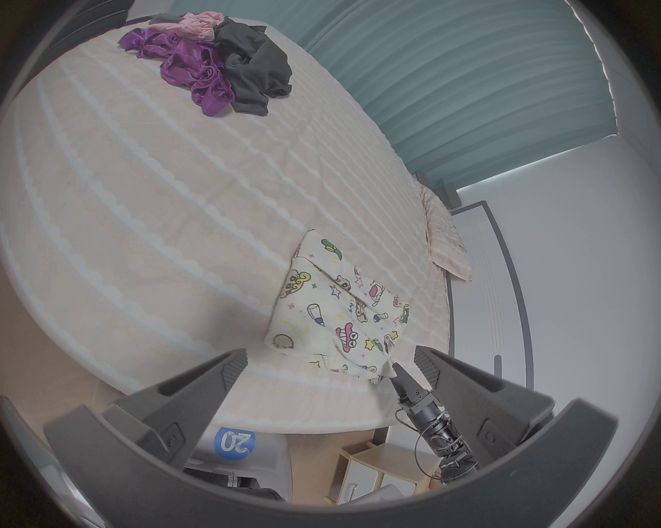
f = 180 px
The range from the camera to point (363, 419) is 30 centimetres.
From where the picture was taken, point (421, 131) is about 112 centimetres away.
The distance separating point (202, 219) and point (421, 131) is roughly 163 centimetres.
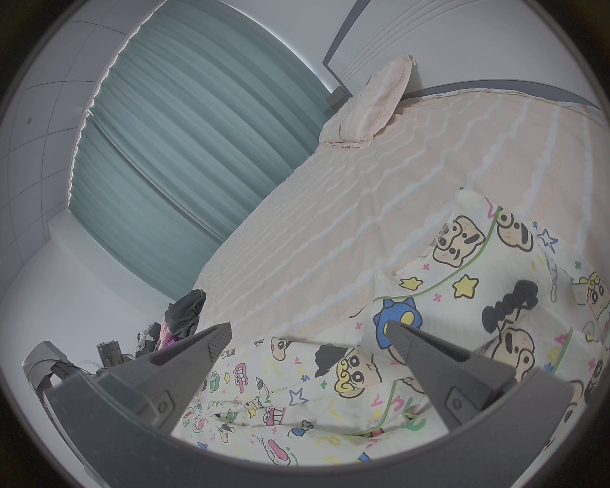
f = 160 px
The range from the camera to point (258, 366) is 20 centimetres.
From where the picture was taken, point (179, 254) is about 170 centimetres away.
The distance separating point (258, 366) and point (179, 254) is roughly 209 centimetres.
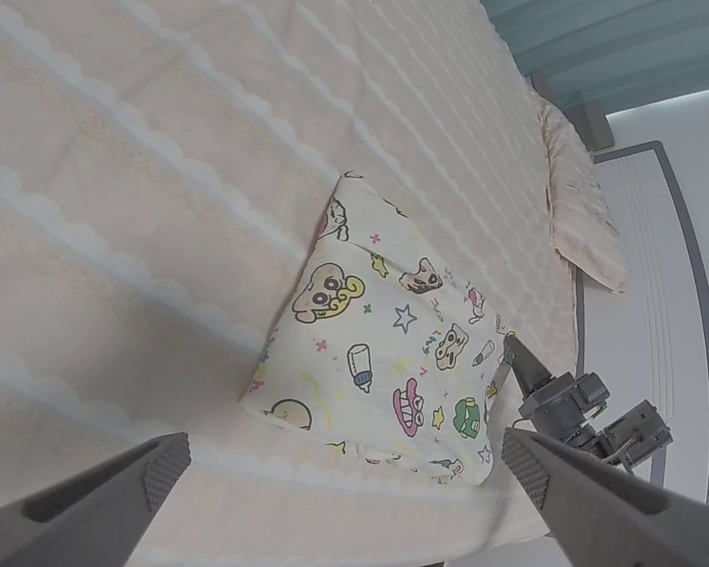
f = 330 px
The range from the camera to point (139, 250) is 17 centimetres.
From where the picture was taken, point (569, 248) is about 88 centimetres away.
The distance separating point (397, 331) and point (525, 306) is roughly 46 centimetres.
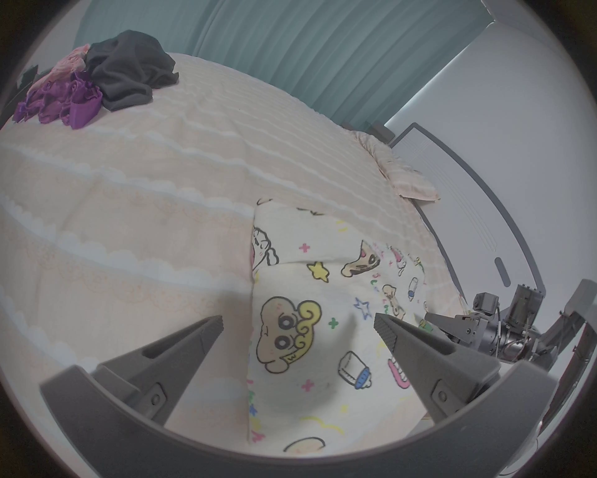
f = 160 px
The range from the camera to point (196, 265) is 11 centimetres.
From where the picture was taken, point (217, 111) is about 25 centimetres away.
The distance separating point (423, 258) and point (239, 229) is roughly 55 centimetres.
